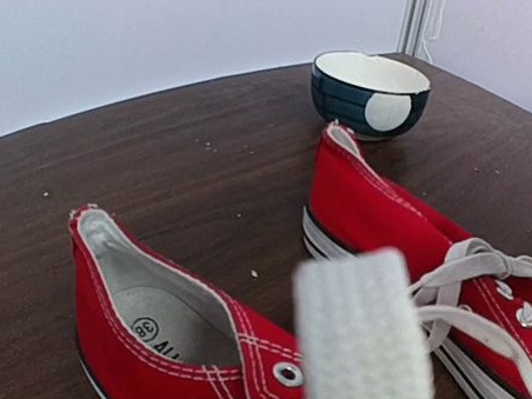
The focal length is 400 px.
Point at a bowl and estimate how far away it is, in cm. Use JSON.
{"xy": [373, 94], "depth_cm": 31.0}
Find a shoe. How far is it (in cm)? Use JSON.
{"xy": [358, 212], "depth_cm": 20.6}
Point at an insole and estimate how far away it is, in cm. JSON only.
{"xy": [157, 316], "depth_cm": 14.1}
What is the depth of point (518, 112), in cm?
52.3
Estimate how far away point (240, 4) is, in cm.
44.8
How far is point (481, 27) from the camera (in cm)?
60.5
